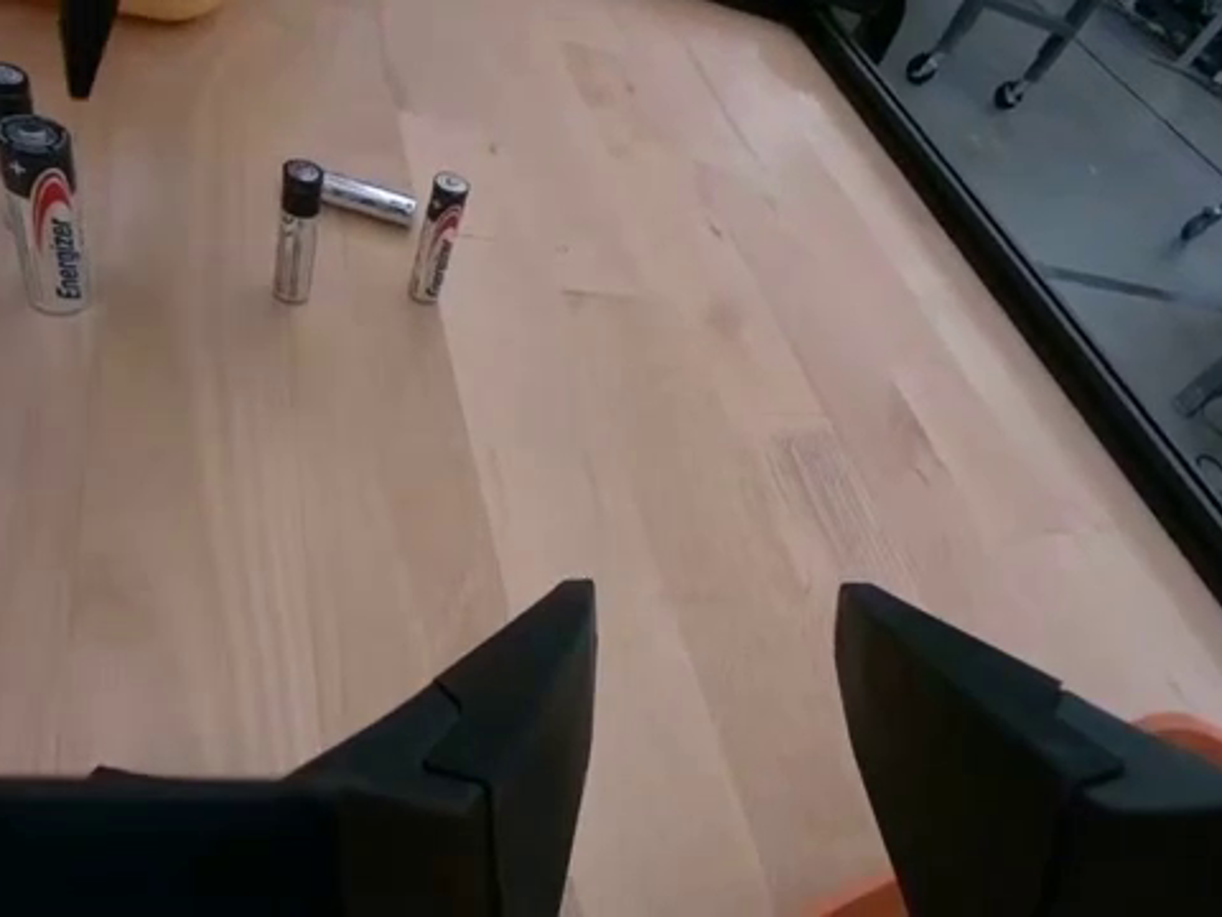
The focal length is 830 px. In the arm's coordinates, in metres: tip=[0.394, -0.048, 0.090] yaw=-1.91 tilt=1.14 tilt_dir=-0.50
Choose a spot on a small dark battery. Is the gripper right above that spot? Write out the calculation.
Small dark battery: at (299, 174)
Where the gripper would land: (549, 827)
Offset right in the image ≈ -0.088 m
Offset up in the image ≈ 0.130 m
Image right, in the arm's axes = (cos(yaw), sin(yaw)) = (cos(-1.91), sin(-1.91)) = (-0.333, -0.943)
Image up, in the arm's axes = (-sin(yaw), cos(yaw)) = (0.943, -0.333)
Move = offset right · image right + offset up · image up = -0.088 · (-0.333, -0.943) + 0.130 · (0.943, -0.333) = (0.152, 0.040) m
Goal = tip + move = (0.394, -0.048) + (0.152, 0.040) = (0.546, -0.008) m
Length of the move = √(0.152² + 0.040²) = 0.157 m
Lined up (within 0.02 m)? 0.157 ≥ 0.02, so no
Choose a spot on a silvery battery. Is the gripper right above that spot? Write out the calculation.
Silvery battery: at (350, 192)
Where the gripper would land: (549, 827)
Offset right in the image ≈ -0.085 m
Offset up in the image ≈ 0.180 m
Image right, in the arm's axes = (cos(yaw), sin(yaw)) = (cos(-1.91), sin(-1.91)) = (-0.333, -0.943)
Image up, in the arm's axes = (-sin(yaw), cos(yaw)) = (0.943, -0.333)
Move = offset right · image right + offset up · image up = -0.085 · (-0.333, -0.943) + 0.180 · (0.943, -0.333) = (0.198, 0.020) m
Goal = tip + move = (0.394, -0.048) + (0.198, 0.020) = (0.592, -0.028) m
Length of the move = √(0.198² + 0.020²) = 0.199 m
Lined up (within 0.02 m)? 0.199 ≥ 0.02, so no
